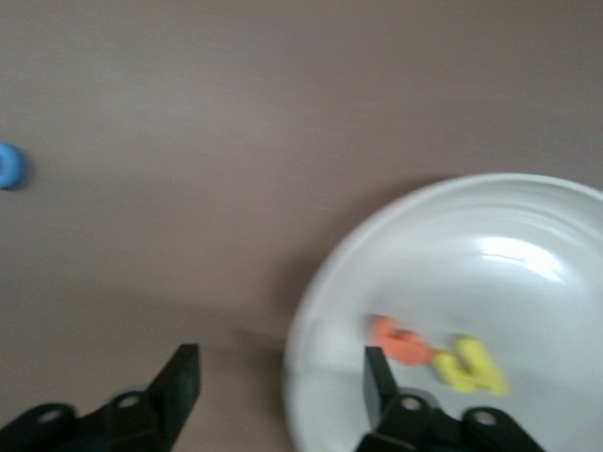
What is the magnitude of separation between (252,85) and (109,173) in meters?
0.089

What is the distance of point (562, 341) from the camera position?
19.2cm

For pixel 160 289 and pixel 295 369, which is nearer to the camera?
pixel 295 369

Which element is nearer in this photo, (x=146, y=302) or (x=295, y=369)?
(x=295, y=369)

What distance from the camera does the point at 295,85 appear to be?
19.6cm

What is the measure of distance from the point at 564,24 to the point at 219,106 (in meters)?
0.178

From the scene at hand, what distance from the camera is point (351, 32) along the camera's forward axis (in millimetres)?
192

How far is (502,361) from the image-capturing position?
7.67 inches

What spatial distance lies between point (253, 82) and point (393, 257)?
0.114 metres

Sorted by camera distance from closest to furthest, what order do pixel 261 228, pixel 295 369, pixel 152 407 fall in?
pixel 152 407, pixel 295 369, pixel 261 228

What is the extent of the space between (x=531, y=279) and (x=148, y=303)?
7.90 inches

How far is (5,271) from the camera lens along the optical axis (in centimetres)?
21.2

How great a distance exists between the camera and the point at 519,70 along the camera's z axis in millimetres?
189

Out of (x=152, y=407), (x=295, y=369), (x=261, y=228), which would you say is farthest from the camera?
(x=261, y=228)

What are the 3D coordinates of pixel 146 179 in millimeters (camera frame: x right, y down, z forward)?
(-82, -25, 204)

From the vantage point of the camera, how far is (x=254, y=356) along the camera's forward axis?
0.208 m

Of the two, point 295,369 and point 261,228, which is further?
point 261,228

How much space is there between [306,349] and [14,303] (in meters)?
0.165

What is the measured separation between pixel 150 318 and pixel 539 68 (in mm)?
241

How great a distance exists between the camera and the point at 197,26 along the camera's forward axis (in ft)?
0.644

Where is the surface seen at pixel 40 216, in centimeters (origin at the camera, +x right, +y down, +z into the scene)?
(-14.2, -0.5, 20.9)

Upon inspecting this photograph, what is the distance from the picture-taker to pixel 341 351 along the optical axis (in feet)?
0.641

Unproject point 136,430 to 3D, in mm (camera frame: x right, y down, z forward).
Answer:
(-43, 54, 100)
